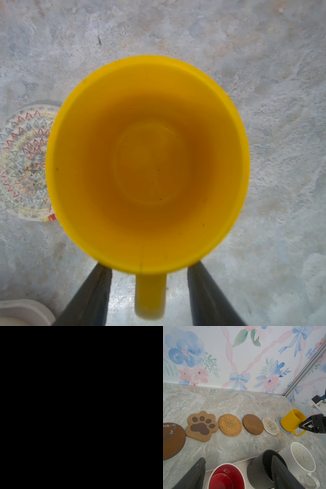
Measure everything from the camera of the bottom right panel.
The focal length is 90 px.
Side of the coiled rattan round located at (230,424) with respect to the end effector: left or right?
I'd say left.
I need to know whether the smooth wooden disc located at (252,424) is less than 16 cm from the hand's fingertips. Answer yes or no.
No.
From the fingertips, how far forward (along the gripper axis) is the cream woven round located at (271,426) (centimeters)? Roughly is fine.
Roughly 33 cm.
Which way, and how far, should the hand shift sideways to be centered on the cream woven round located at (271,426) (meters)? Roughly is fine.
Best guess: 0.19 m to the right.
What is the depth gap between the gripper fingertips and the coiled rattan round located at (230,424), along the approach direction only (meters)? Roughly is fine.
About 0.26 m.
